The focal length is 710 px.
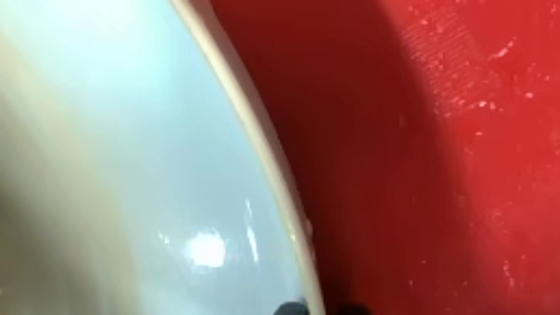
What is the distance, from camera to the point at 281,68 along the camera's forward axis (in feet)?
0.290

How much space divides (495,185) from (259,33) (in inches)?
1.37

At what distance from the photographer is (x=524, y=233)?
0.088 m

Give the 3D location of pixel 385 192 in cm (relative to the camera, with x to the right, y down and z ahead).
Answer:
(1.4, 0.4, 9.2)

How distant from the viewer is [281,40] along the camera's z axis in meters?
0.087

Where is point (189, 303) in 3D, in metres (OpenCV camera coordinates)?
(-0.012, 0.020, 0.103)

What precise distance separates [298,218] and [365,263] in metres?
0.013

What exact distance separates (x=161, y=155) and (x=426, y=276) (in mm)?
38

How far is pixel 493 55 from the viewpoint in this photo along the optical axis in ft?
0.262

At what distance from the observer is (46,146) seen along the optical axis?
0.100 metres

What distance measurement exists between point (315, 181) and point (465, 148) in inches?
0.79

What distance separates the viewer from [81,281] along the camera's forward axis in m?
0.108

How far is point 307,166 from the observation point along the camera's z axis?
93 millimetres

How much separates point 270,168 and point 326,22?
0.063 feet

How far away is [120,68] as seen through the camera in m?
0.090

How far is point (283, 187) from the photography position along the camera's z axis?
0.291 feet

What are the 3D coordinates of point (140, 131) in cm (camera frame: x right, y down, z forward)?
(-1.8, -0.4, 9.3)
